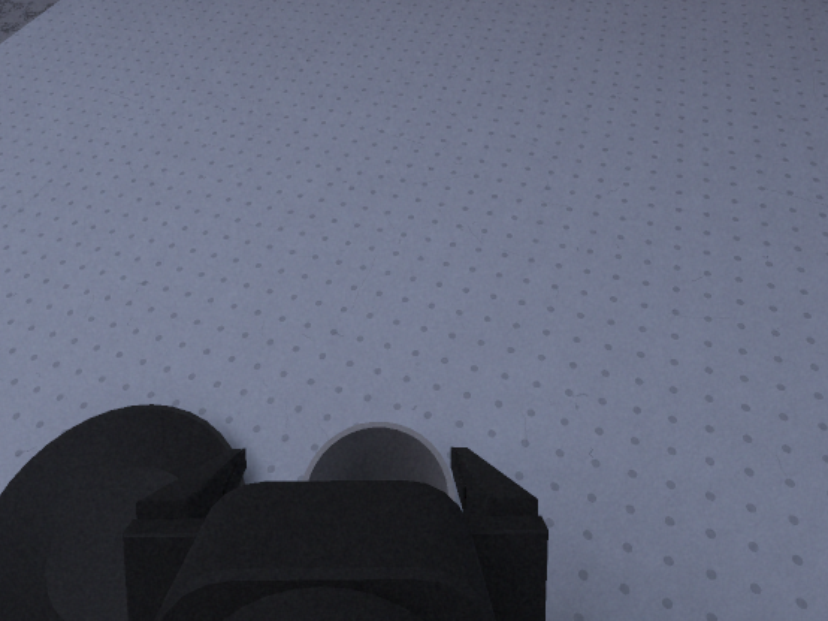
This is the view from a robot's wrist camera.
Fingertips: closer than 4.8 inches to the plate located at (x=79, y=515)? (yes/no) No
Let me know the depth of the surface at (x=625, y=609). Reply in plain English. I'd estimate 12.0 inches.
If the gripper moves 3.7 inches in the direction it points, is it still short of the surface at (x=220, y=409), or not? (yes/no) Yes
Distance between end-effector fingertips and the surface at (x=505, y=376)? Reply in plain English. 9.8 inches away.
To get my fingers lined up with the surface at (x=625, y=609), which way and how far do I move sideways? Reply in plain English. Looks like 5.6 inches to the right.
How much left-right adjustment before the fingers are lined up with the surface at (x=220, y=409)? Reply in plain English. 4.0 inches to the left, approximately.
In the gripper's frame of reference, is the surface at (x=625, y=609) up or down from the jaws' axis, and how much? Reply in plain English. 5.7 inches down relative to the gripper axis.
